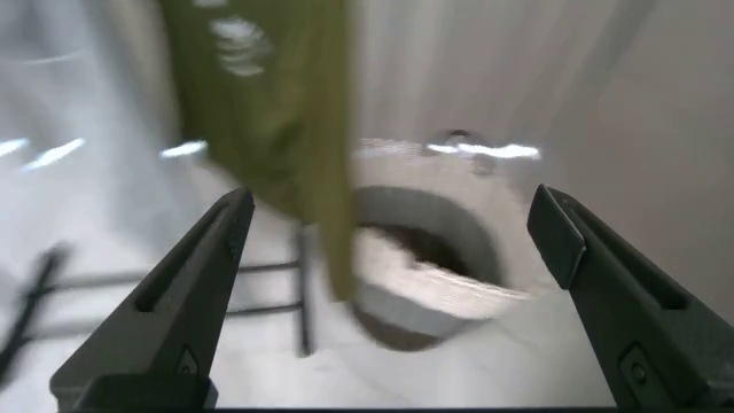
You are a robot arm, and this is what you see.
Relative to the camera, the spot at x=405, y=60 sits at a depth of 1.32 m.
Relative to the camera, the spot at x=526, y=146 sits at a depth of 1.69 m.
Relative to the camera, the spot at x=575, y=70 sits at a depth of 1.40 m.
